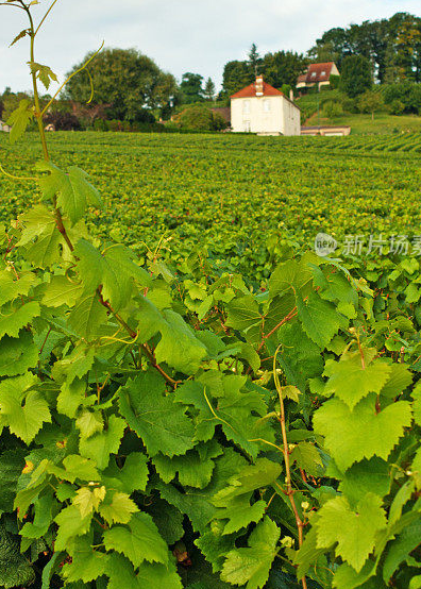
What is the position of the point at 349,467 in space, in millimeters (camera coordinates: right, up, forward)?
(265, -328, 1051)

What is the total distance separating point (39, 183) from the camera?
1.13 m

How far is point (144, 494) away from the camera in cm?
143

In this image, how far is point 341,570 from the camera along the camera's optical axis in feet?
3.34

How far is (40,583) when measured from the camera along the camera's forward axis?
5.70 ft

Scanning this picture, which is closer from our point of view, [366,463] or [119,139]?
[366,463]

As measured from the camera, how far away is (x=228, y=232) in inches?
285

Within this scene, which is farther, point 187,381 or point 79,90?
point 79,90

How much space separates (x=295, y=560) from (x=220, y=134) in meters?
63.8

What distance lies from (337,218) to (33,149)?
1328 inches

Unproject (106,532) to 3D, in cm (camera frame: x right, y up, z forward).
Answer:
(-24, -54, 124)

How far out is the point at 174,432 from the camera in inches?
54.3

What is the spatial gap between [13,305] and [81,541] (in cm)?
67

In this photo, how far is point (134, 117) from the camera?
7096 cm

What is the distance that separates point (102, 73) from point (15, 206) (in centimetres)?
6487

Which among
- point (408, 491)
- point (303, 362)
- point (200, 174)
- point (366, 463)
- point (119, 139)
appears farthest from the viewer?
point (119, 139)

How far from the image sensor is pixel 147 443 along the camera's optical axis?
4.36 feet

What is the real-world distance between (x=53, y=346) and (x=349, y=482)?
1.14 metres

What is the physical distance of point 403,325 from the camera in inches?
108

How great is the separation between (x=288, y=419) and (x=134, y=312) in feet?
2.56

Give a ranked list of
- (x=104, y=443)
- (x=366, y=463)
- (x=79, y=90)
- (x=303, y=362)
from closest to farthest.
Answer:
(x=366, y=463) < (x=104, y=443) < (x=303, y=362) < (x=79, y=90)

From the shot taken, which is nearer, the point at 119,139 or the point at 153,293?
the point at 153,293

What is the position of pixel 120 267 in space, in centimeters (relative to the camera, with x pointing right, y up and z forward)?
(-20, 6, 118)
